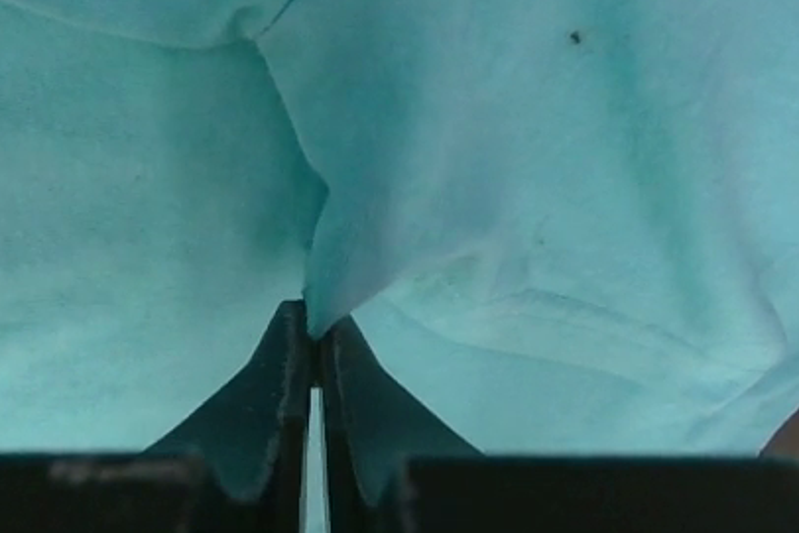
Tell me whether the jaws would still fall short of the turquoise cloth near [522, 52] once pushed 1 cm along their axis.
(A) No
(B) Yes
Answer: (B) Yes
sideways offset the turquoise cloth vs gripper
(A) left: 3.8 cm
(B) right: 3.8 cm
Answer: (B) right: 3.8 cm
